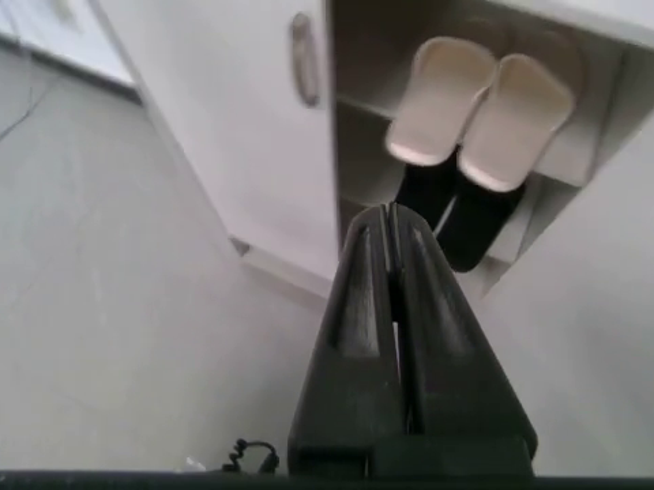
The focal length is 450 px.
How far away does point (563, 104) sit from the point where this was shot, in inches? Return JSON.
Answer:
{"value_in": 18.2}
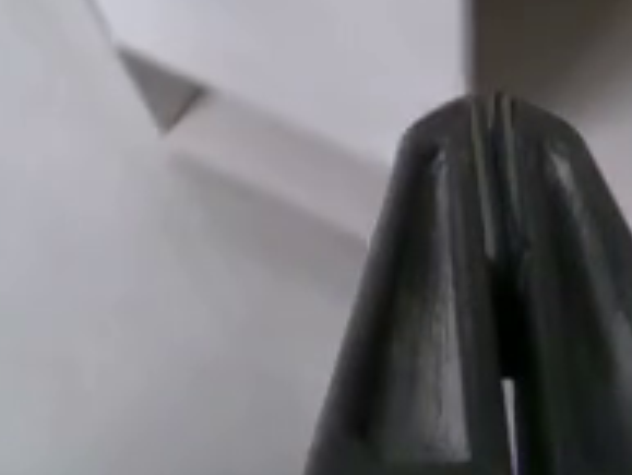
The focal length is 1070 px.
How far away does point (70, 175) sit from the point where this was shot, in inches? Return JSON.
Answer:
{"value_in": 33.3}
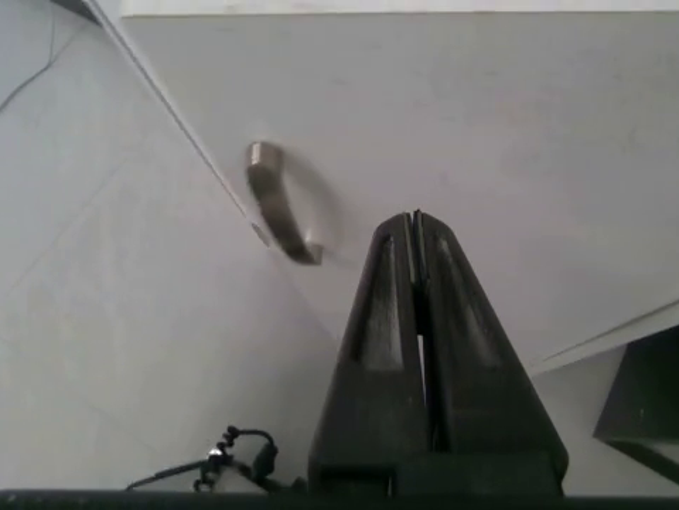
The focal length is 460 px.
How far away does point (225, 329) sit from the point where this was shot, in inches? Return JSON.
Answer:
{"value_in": 34.8}
